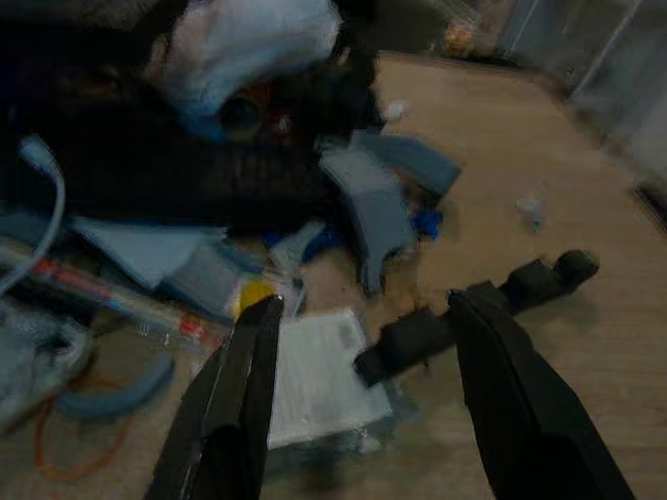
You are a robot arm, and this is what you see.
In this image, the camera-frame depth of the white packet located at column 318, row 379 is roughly 22 cm.
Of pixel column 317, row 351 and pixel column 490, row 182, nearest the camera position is pixel column 317, row 351.
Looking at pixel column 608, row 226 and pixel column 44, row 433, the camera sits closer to pixel column 44, row 433.
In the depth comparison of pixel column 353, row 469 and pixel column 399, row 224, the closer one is pixel column 353, row 469.
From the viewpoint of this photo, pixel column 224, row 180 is 28 cm away.
